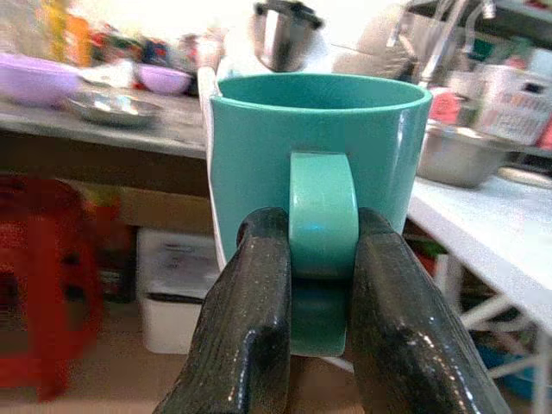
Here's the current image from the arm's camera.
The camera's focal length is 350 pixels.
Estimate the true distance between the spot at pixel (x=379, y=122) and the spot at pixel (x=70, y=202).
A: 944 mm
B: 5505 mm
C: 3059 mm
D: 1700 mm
A: 944 mm
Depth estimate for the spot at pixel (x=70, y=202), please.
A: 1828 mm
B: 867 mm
B: 867 mm
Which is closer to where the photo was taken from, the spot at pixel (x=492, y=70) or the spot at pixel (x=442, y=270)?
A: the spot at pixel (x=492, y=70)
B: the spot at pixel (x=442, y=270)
B: the spot at pixel (x=442, y=270)
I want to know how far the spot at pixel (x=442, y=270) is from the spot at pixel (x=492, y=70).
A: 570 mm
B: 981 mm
A: 570 mm
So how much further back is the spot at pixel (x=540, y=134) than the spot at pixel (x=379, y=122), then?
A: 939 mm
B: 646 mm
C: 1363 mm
A: 939 mm
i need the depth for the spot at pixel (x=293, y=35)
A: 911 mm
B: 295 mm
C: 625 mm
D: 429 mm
A: 911 mm
